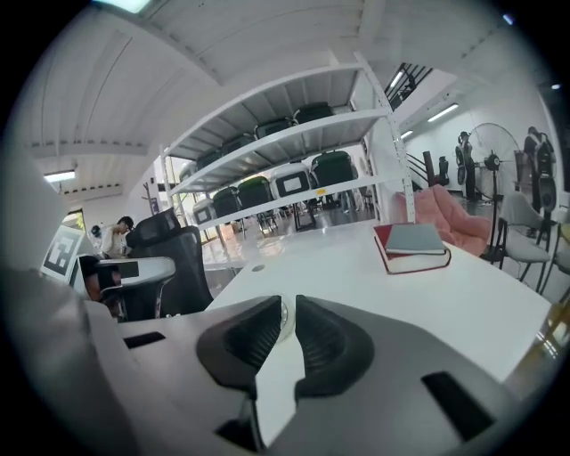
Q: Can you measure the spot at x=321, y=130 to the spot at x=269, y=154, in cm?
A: 48.8 cm
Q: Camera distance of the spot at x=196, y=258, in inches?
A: 27.6 in
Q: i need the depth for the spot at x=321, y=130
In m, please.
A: 0.833 m
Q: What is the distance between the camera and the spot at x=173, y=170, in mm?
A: 3814 mm
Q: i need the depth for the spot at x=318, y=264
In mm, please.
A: 486 mm
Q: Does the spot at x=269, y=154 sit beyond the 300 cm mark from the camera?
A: No
